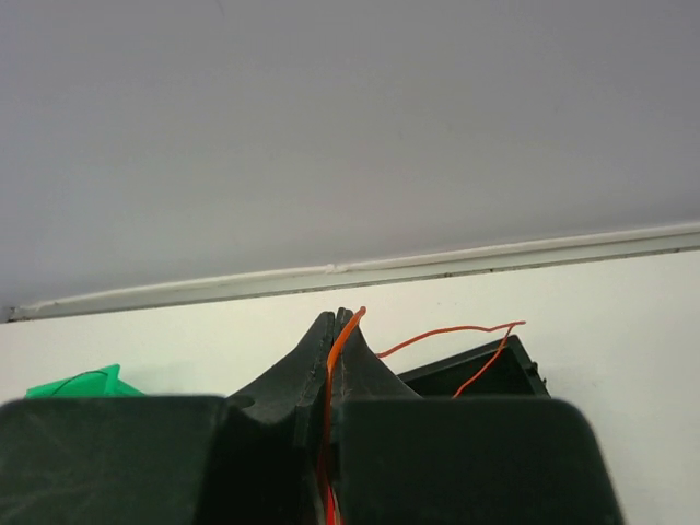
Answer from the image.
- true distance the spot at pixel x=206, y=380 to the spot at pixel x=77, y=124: 30.6 cm.
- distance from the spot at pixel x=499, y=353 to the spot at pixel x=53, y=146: 48.5 cm.
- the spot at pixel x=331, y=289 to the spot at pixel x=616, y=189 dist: 32.9 cm.
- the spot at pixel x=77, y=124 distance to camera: 42.3 cm.
